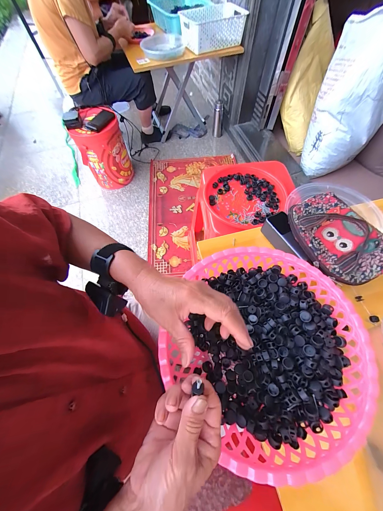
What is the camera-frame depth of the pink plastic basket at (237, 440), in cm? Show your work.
Edges: (270, 248), (270, 486)
True size parallel to the image plane: about 41.0 cm
Size in the image = 486 - 248 = 238 px
Focal length: about 200 px
Distance from the camera = focal length * true size / size in the image = 200 * 41.0 / 238 = 34.5 cm
